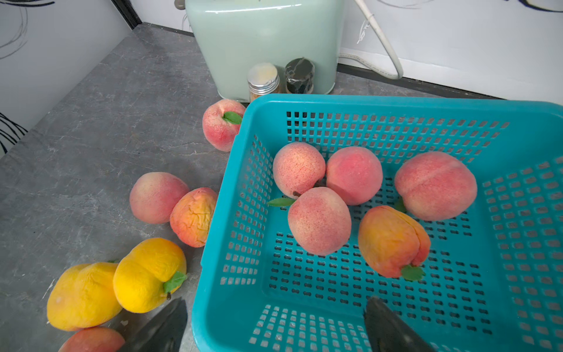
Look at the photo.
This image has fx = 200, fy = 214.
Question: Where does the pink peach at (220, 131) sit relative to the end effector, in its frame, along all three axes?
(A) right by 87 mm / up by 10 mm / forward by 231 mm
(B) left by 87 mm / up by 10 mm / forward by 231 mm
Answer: B

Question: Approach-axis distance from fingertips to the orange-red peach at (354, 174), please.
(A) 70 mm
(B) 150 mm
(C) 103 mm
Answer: B

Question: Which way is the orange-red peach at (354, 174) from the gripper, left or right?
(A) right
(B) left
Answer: A

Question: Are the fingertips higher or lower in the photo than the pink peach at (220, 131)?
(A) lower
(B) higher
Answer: A

